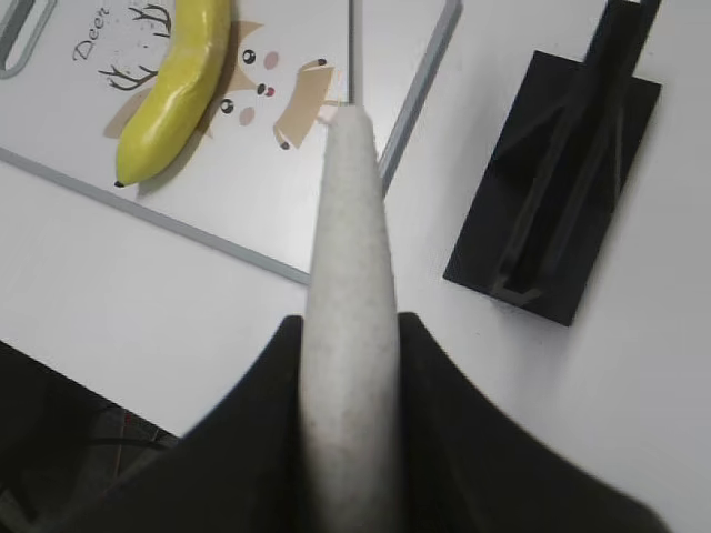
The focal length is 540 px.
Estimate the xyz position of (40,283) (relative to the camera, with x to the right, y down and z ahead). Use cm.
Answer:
(-22.8, 2.7, 39.6)

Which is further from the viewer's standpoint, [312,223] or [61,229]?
[61,229]

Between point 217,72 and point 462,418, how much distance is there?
1.128 feet

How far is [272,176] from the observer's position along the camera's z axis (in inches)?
14.48

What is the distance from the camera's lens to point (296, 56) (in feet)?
1.238

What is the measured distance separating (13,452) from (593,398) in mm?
1076

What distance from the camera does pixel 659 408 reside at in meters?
0.305

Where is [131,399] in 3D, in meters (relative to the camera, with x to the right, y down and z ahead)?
(-0.152, 0.103, 0.369)

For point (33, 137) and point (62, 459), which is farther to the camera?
point (62, 459)

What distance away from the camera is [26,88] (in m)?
0.421

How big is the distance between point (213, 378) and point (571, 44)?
1.029 feet

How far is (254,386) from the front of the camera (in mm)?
89

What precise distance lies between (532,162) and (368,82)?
122 millimetres

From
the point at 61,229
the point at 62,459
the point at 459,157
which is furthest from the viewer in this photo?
the point at 62,459

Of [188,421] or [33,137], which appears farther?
[33,137]

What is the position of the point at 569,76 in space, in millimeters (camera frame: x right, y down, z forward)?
(131, -106, 340)

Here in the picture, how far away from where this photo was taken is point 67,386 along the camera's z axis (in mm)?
1036

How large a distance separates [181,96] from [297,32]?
0.091 meters

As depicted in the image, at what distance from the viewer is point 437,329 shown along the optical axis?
336 millimetres

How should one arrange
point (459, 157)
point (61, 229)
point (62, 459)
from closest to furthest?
point (459, 157) < point (61, 229) < point (62, 459)

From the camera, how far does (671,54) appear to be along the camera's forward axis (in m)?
0.334

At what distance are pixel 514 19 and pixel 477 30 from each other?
0.024 meters

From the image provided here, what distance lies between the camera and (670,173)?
323 mm
